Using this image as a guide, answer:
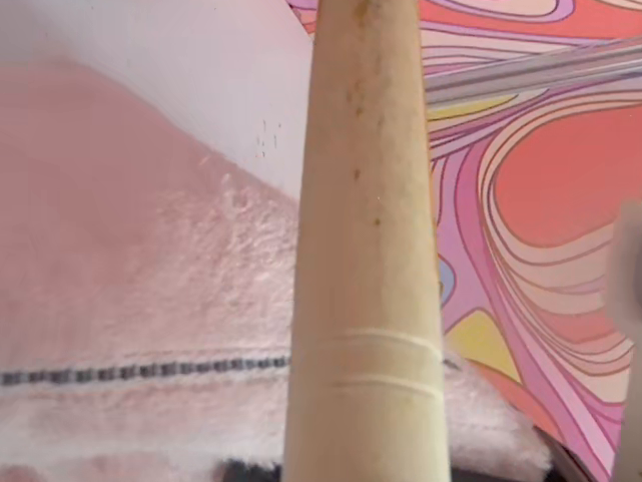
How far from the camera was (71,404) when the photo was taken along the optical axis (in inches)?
5.76

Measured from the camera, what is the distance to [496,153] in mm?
888

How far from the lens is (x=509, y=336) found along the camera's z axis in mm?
826

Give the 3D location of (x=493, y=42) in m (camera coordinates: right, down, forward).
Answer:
(0.225, -0.243, 0.841)

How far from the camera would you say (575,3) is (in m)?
0.773

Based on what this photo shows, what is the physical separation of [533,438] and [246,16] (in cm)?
49.1

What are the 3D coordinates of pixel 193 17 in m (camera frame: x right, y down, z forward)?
(-0.093, -0.157, 0.491)

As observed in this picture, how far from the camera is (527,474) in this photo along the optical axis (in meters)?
0.168

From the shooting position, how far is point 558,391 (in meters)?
0.792

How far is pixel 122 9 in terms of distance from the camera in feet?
1.325

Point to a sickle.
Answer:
(366,256)

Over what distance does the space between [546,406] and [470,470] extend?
68.2cm

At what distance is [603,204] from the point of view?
2.701 feet
